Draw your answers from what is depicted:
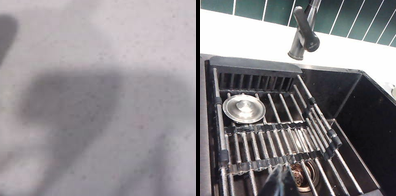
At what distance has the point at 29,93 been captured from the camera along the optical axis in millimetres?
204

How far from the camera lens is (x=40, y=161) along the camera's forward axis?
7.43 inches

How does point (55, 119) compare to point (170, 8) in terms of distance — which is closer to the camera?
point (55, 119)

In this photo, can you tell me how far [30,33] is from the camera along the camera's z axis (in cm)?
22.0

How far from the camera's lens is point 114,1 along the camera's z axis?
0.744 feet

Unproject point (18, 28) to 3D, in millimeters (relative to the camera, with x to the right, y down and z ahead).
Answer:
(-43, -37, 222)

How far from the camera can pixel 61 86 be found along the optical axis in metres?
0.204

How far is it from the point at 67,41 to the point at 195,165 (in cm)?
8.7

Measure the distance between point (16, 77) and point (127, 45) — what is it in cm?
5.8

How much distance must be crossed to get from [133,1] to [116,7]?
1.0 centimetres

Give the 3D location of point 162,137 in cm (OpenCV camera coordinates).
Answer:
(2.8, 1.7, 19.0)

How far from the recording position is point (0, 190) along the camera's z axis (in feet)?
0.603

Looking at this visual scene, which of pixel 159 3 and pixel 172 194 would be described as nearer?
pixel 172 194

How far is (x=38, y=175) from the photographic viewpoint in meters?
0.186

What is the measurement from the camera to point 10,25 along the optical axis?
0.733 feet

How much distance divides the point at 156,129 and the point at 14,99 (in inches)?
2.69

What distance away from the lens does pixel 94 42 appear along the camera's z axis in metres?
0.215

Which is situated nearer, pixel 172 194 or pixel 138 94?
pixel 172 194

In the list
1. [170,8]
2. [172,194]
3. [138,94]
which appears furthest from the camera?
[170,8]

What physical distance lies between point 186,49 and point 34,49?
7.7cm

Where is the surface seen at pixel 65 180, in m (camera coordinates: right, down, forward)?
(-0.014, 0.035, 0.184)

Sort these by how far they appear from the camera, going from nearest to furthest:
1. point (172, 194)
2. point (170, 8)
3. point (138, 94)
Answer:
point (172, 194) < point (138, 94) < point (170, 8)

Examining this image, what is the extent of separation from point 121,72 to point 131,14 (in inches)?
1.44
